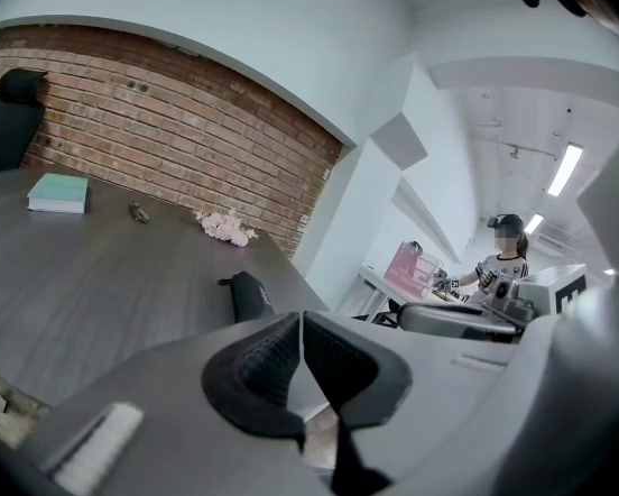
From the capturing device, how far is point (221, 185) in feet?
2.32

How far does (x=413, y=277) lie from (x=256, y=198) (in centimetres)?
114.1

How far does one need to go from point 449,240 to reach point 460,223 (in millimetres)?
575

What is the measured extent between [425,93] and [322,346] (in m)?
1.33

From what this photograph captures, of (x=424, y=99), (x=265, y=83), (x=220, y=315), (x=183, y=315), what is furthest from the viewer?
(x=424, y=99)

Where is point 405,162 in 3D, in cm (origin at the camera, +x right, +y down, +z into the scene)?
(63.6, -54.9, 94.3)

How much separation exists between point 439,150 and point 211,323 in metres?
2.13

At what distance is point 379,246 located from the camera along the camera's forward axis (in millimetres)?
1582

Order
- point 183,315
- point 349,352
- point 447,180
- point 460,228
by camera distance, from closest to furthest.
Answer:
point 349,352 < point 183,315 < point 447,180 < point 460,228

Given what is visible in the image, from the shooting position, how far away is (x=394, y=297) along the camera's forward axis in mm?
1024

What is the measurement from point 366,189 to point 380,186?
0.13 m

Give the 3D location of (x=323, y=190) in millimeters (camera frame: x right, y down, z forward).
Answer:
(88, -353, 994)

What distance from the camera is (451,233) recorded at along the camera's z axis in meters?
2.37

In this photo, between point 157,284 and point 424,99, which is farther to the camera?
point 424,99

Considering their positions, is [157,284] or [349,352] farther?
[157,284]

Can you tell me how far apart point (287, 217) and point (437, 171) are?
5.402 ft

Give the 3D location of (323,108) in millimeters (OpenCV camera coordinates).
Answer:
(74, -666, 655)

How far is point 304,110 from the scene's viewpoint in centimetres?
66.9

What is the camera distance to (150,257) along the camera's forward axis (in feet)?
0.95

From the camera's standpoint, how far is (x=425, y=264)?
41.75 inches

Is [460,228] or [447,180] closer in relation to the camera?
[447,180]

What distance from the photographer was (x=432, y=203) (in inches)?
60.99

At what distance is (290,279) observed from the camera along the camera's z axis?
1.756ft
